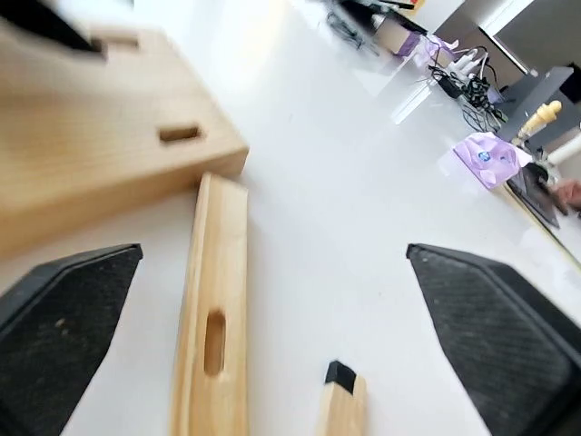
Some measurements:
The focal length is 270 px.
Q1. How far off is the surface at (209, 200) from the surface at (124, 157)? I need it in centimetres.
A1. 5.2 cm

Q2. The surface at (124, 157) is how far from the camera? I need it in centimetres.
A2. 15.9 cm

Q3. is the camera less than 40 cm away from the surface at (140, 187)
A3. yes

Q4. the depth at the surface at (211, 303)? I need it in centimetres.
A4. 14.6 cm

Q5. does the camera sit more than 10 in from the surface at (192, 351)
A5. no

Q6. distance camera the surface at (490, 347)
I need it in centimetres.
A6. 5.9 cm

